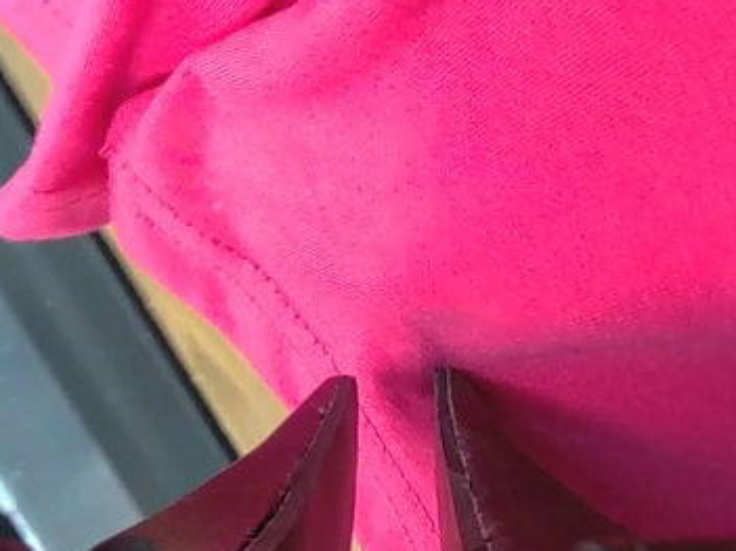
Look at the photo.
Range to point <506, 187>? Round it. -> approx. 11 cm
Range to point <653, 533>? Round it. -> approx. 12 cm
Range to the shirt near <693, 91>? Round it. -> approx. 9 cm
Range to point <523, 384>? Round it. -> approx. 13 cm
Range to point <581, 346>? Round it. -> approx. 12 cm
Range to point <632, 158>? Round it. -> approx. 10 cm
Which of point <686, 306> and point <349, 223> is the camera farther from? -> point <349, 223>
